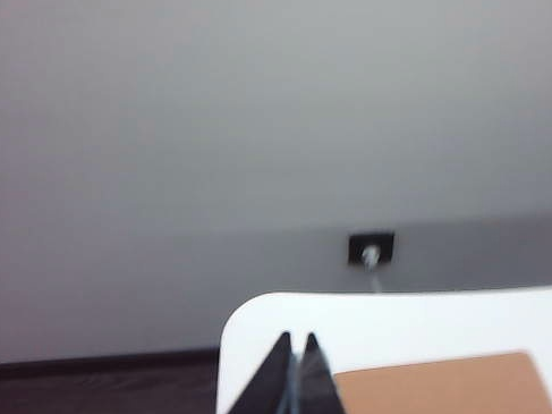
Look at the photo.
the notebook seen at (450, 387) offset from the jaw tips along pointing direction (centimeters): 22.7
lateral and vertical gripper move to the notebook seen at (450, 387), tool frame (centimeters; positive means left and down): [-9.7, 31.9]
